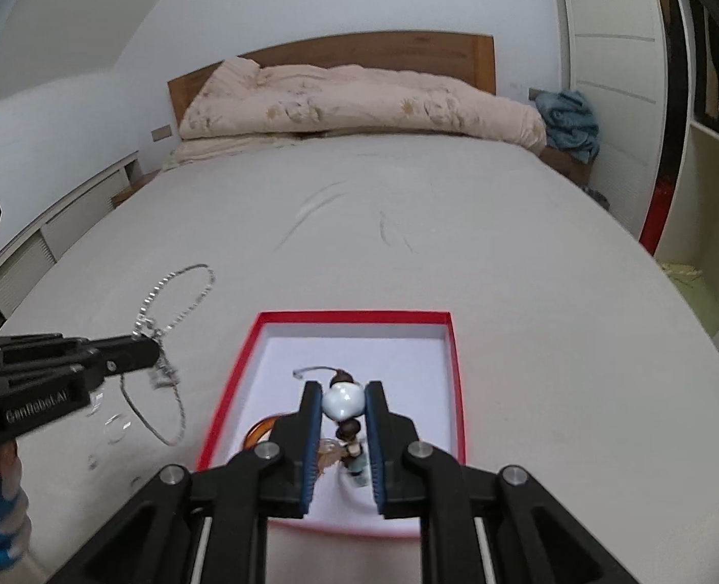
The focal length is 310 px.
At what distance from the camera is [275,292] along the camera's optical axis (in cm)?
41.6

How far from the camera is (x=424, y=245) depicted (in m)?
0.48

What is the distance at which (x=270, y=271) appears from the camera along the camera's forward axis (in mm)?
456

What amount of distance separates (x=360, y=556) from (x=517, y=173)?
913mm

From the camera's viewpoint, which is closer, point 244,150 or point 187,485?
point 187,485

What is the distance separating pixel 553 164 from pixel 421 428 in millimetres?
1521

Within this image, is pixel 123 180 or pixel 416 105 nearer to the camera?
pixel 416 105

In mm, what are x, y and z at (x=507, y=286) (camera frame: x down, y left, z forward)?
(-10, -200, 389)

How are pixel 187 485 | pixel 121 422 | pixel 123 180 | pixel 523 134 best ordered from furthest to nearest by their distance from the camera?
pixel 123 180 → pixel 523 134 → pixel 121 422 → pixel 187 485

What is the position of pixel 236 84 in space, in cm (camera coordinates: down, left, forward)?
(-105.3, 59.8, 122.8)

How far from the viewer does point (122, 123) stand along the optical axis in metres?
1.41

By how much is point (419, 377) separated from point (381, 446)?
217 mm

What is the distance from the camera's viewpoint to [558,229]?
0.51 metres

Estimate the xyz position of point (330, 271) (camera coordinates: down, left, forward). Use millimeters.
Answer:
(-29, 41, 441)

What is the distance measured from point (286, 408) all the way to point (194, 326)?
0.637 ft

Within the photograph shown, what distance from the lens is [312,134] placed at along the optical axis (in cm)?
124.3

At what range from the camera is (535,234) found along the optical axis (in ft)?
1.62

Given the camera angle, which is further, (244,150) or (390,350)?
(244,150)

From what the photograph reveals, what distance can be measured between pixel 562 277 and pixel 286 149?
1053 mm

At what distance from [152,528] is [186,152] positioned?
162.7 cm

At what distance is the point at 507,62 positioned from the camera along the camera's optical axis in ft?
4.00

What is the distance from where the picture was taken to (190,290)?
0.44m

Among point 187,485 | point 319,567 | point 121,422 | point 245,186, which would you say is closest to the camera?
point 187,485
